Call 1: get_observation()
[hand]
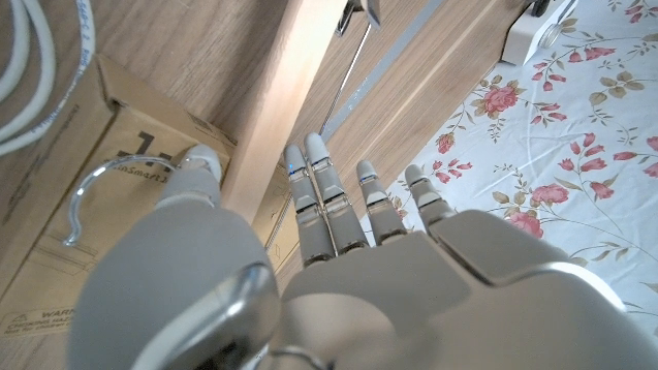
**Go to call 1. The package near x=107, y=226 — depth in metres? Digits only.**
0.123

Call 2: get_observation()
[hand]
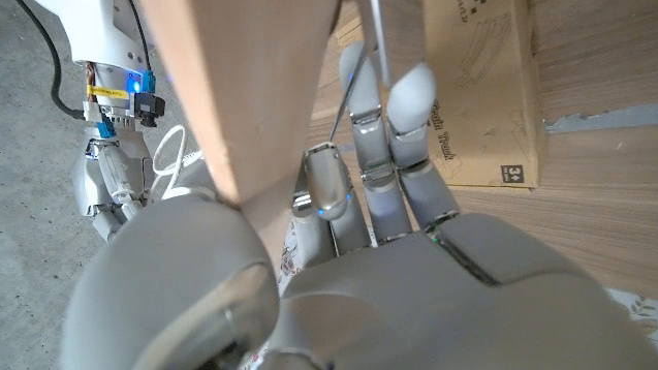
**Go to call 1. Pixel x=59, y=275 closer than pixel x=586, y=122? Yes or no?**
Yes.

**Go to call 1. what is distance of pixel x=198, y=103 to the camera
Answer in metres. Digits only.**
0.182

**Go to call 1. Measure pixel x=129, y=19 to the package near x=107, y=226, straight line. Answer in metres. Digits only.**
0.111

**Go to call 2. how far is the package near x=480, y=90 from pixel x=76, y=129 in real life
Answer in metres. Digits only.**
0.918

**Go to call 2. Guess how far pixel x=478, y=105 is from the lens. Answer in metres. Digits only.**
0.210

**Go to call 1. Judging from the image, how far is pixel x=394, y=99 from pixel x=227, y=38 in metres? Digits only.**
0.243

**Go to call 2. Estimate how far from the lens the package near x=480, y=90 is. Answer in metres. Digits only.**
0.200

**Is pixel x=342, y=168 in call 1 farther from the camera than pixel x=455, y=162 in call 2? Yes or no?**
Yes.

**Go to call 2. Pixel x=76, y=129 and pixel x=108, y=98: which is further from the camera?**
pixel x=76, y=129

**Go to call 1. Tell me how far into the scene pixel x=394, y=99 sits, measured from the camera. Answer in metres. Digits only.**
0.344

